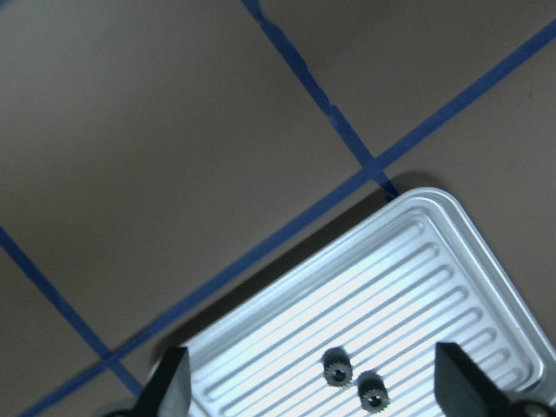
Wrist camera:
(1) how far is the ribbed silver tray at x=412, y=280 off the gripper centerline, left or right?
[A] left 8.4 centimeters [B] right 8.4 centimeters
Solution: [B] right 8.4 centimeters
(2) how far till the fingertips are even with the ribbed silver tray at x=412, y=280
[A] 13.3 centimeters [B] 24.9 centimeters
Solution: [A] 13.3 centimeters
